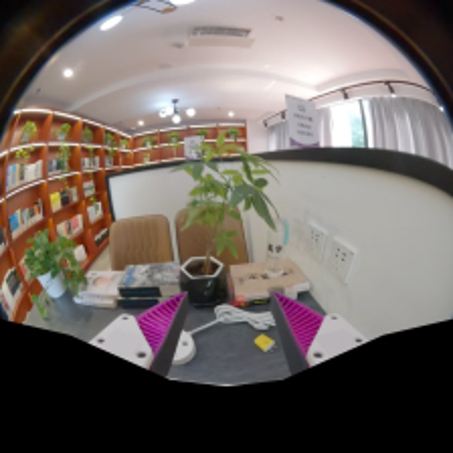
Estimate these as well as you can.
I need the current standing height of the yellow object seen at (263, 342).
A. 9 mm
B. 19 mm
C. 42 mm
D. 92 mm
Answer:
B
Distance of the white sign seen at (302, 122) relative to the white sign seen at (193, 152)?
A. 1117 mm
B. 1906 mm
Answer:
A
